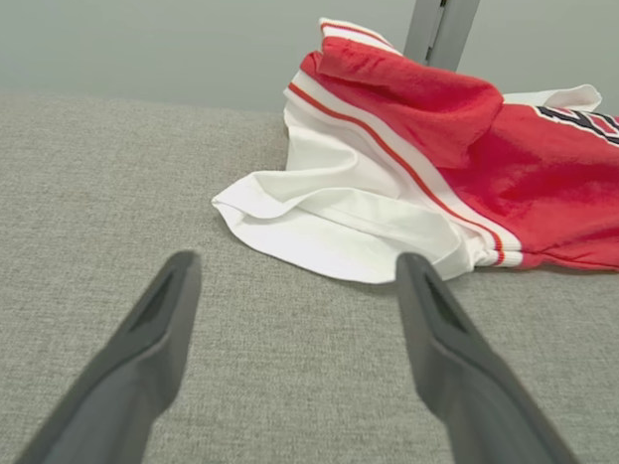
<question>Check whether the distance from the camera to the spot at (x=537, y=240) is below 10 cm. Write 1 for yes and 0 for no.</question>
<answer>0</answer>
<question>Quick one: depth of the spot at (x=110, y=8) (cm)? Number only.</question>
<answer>56.4</answer>
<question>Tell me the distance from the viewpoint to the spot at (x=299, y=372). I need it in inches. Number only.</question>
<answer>6.9</answer>
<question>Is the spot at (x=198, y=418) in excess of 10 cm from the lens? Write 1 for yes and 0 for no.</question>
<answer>1</answer>
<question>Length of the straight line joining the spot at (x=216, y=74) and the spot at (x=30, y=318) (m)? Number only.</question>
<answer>0.505</answer>
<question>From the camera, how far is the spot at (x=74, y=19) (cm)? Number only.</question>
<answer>56.6</answer>
